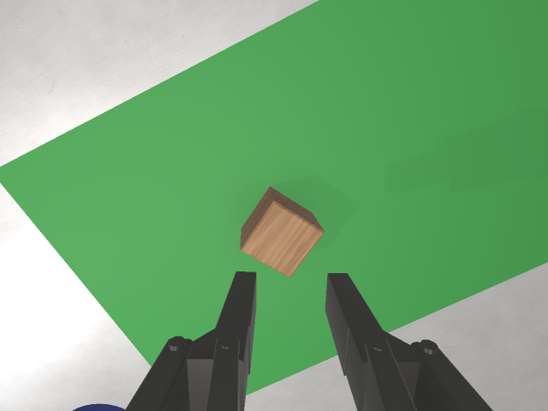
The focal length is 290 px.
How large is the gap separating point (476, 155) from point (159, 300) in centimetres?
32.1

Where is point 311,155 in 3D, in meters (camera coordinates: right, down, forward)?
(0.032, -0.043, 0.248)

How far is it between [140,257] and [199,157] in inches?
4.22

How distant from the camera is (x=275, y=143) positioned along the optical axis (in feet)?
0.797

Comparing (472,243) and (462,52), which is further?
(472,243)

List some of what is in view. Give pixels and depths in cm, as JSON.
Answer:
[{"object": "cube", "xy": [280, 233], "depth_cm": 21.7}]

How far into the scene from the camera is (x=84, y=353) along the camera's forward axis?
0.290 meters

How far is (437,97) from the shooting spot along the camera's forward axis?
242 millimetres

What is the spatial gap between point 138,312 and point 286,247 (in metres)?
0.167

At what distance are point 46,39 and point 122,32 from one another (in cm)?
5.3

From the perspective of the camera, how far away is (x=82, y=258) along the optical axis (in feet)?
0.850

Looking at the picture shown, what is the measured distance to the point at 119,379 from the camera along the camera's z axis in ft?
0.994

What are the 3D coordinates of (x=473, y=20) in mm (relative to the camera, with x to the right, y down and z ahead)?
(155, -144, 227)

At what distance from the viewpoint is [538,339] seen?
0.335 m

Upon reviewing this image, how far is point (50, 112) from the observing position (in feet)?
0.729

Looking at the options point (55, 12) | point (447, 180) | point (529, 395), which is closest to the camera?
point (55, 12)

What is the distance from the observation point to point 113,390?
0.306 meters

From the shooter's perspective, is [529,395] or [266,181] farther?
[529,395]
